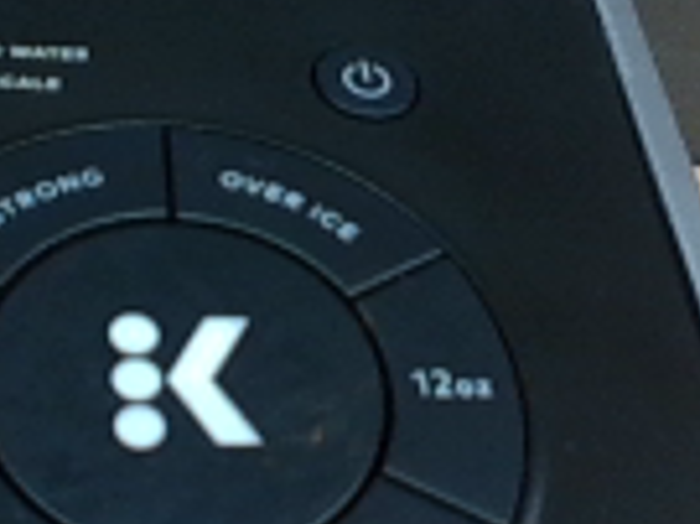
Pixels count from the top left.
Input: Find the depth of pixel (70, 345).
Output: 15.1 centimeters
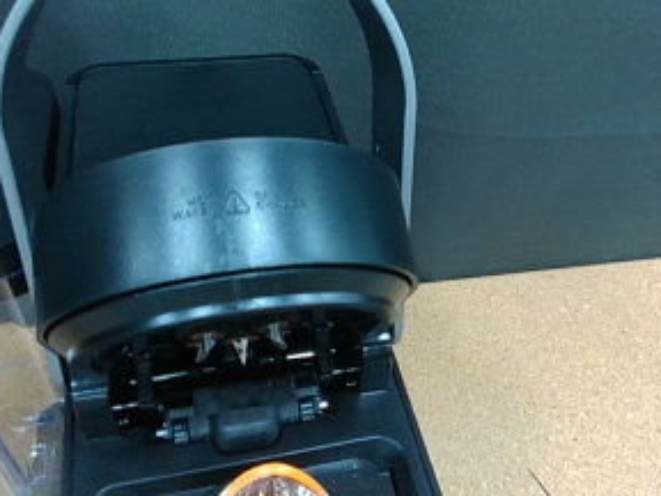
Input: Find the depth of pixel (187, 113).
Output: 31.3 centimeters
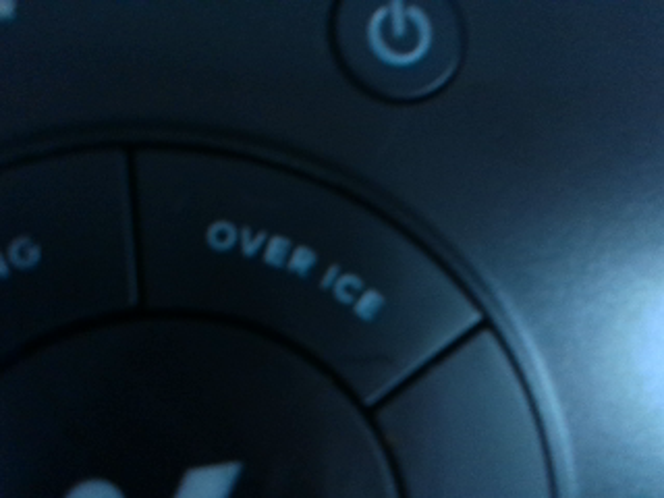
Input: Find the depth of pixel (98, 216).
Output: 5.0 centimeters
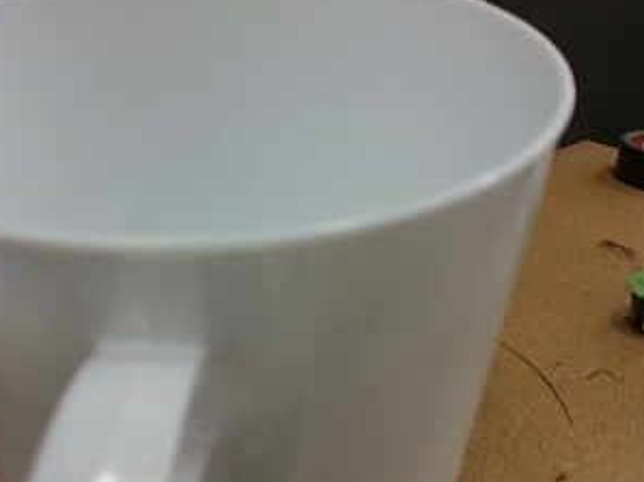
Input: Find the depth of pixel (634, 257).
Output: 67.6 centimeters
